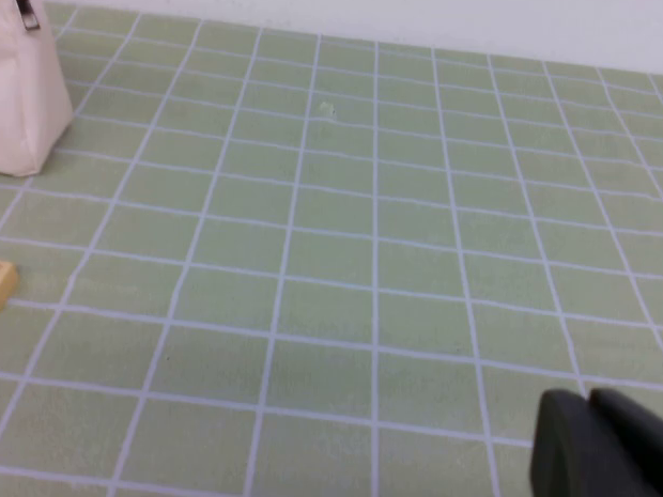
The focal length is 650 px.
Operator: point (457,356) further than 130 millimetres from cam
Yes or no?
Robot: Yes.
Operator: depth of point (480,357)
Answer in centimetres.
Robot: It's about 29 centimetres away.
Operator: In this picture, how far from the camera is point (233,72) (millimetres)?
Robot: The depth is 431 millimetres.
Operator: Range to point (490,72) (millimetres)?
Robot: Point (490,72) sits about 486 millimetres away.
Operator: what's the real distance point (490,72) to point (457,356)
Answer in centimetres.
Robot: About 28 centimetres, straight-line.
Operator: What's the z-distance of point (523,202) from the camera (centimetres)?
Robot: Its depth is about 37 centimetres.
